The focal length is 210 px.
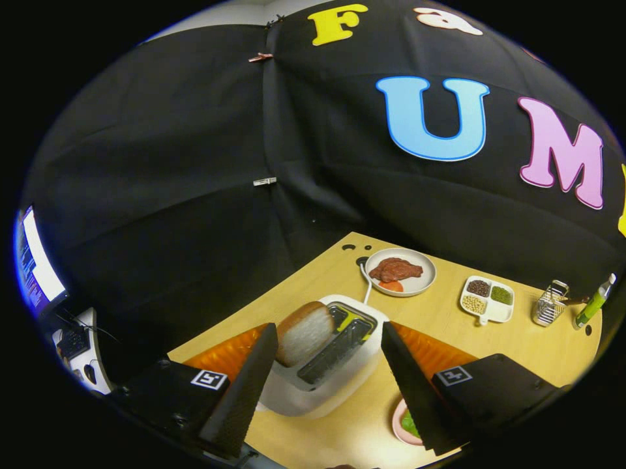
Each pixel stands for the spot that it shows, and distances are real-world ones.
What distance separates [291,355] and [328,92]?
85.6 centimetres

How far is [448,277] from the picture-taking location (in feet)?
1.683

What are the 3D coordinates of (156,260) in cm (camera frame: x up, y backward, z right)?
(-9.4, -59.5, -55.2)

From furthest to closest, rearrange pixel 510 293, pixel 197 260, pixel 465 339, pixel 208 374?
pixel 197 260, pixel 510 293, pixel 465 339, pixel 208 374

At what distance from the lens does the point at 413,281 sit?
52.6cm

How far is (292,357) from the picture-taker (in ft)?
0.626

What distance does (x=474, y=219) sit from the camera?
50.9 cm

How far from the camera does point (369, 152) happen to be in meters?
0.653

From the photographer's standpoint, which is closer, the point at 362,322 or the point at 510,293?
the point at 362,322

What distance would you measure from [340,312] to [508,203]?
0.580m

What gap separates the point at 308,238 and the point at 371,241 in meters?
0.348

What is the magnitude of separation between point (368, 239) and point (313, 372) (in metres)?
0.654

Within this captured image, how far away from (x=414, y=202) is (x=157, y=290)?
96.9cm

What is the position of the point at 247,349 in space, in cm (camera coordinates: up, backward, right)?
(-7.6, -10.4, -4.0)

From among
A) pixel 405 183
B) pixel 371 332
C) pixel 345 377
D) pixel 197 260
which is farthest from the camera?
pixel 197 260

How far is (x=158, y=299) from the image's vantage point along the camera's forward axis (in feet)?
2.008

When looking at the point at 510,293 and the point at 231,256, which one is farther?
the point at 231,256

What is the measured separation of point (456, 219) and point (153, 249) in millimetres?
995

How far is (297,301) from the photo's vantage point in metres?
0.523

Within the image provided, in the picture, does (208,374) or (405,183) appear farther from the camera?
(405,183)

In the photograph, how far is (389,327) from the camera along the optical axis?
126mm

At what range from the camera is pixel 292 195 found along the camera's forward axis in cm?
93.1

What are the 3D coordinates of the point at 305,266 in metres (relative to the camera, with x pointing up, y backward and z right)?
(-0.116, -0.664, -0.024)
